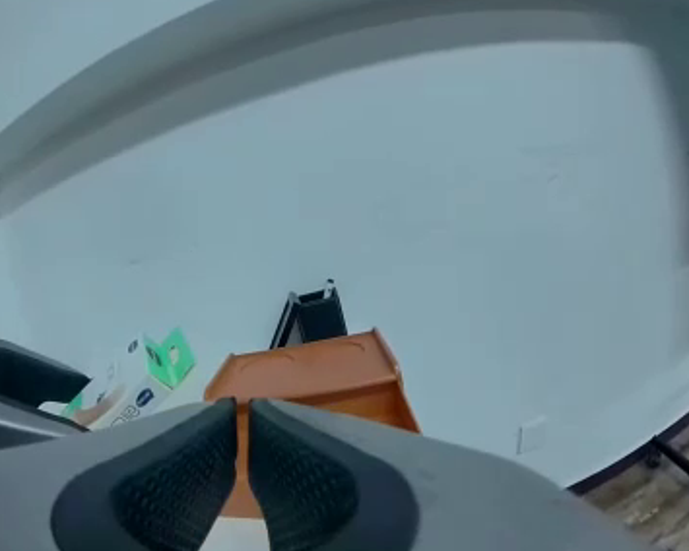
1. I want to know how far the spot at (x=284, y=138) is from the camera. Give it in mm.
624 mm.
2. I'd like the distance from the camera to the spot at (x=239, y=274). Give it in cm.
66 cm.
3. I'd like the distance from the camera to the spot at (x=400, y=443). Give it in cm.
8 cm.
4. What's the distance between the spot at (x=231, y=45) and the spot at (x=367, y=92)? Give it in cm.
36 cm.
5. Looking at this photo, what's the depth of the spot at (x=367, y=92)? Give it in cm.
63 cm.
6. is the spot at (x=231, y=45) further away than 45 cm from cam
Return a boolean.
True
